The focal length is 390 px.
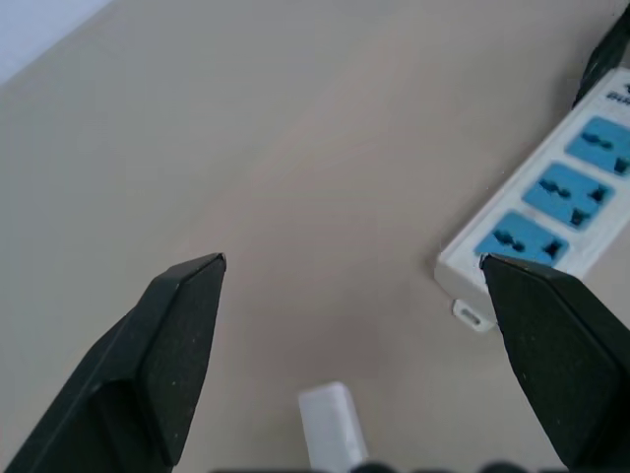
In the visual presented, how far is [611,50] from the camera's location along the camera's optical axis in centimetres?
26.8

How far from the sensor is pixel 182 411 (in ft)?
0.237

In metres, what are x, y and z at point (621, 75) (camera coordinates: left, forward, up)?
(-0.205, 0.255, 0.109)

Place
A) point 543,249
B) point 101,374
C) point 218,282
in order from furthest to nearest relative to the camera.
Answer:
point 543,249, point 218,282, point 101,374

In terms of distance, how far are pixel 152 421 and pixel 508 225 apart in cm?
21.8

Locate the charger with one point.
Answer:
[330,423]

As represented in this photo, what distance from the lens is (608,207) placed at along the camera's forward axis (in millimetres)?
215

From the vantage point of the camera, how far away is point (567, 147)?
240mm

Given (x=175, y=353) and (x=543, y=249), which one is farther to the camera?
(x=543, y=249)

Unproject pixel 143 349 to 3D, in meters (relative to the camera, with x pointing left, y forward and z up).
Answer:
(0.027, 0.061, -0.018)

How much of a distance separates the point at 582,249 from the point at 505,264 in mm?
151

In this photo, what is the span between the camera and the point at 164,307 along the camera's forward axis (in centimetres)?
6.9

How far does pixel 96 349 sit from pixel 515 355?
3.39 inches

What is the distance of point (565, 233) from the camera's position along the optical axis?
0.704 feet

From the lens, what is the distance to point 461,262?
22.5cm

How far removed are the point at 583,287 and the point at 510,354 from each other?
2.5cm

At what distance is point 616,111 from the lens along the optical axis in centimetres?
24.4

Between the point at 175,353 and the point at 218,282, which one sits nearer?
the point at 175,353
